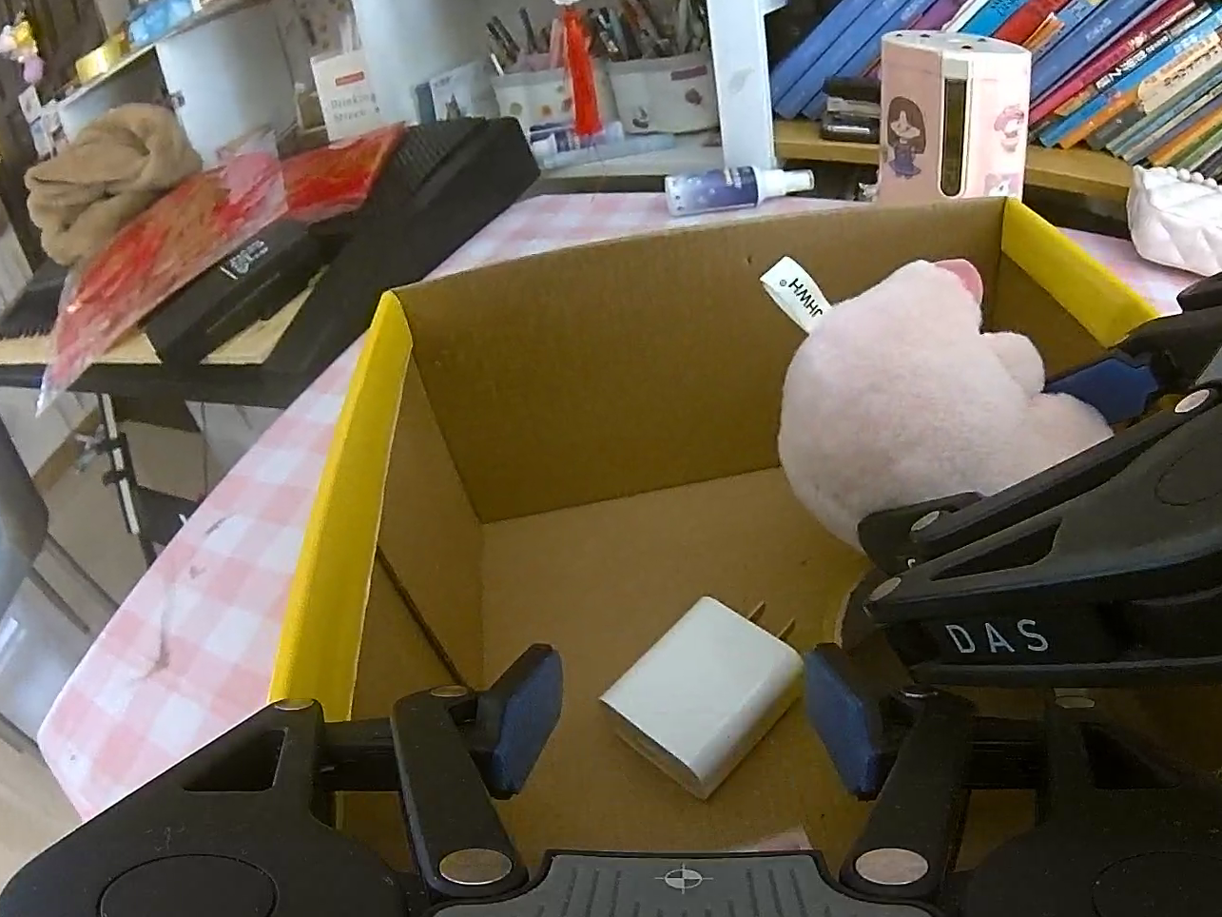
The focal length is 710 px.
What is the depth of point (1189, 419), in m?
0.095
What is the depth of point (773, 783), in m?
0.209
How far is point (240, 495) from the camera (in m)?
0.344
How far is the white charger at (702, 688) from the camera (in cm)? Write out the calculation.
True size ≈ 4.5 cm
Opposite edges: (653, 644), (759, 741)
Size in the image = sqrt((759 - 653)^2 + (741 - 644)^2) = 144 px
Depth = focal length * true size / size in the image = 710 * 4.5 / 144 = 22.2 cm
